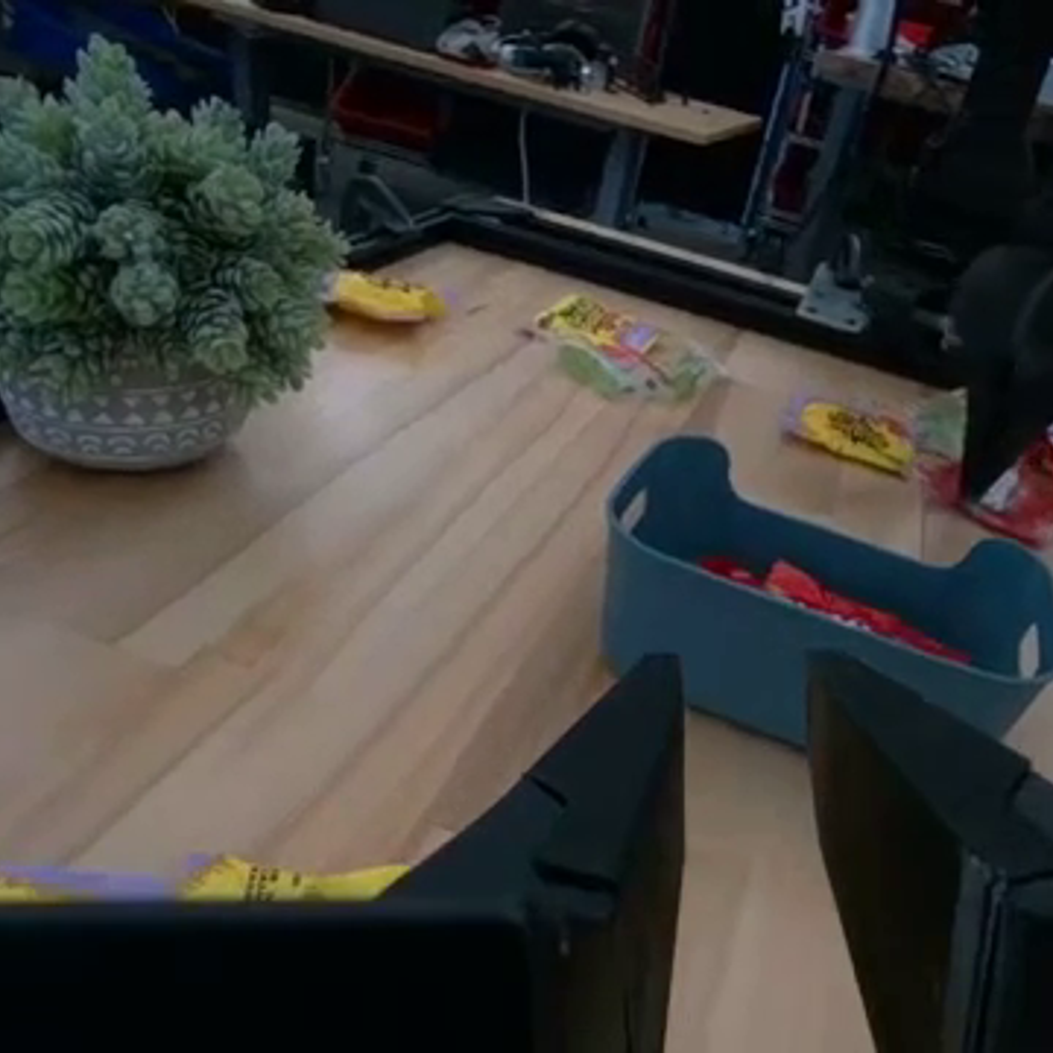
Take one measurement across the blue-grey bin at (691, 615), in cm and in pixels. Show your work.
True size ≈ 14.0 cm
Opposite edges: (610, 544), (1037, 689)
Apparent size = √((1037 − 610)² + (689 − 544)²) = 451 px
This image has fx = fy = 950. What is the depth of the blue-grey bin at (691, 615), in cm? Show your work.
Depth = focal length × true size / apparent size = 950 × 14.0 / 451 = 29.5 cm
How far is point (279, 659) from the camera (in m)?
0.303
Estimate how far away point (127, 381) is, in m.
0.336
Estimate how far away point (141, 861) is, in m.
0.231
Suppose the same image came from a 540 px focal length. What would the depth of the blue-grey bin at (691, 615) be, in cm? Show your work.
Depth = focal length × true size / apparent size = 540 × 14.0 / 451 = 16.8 cm
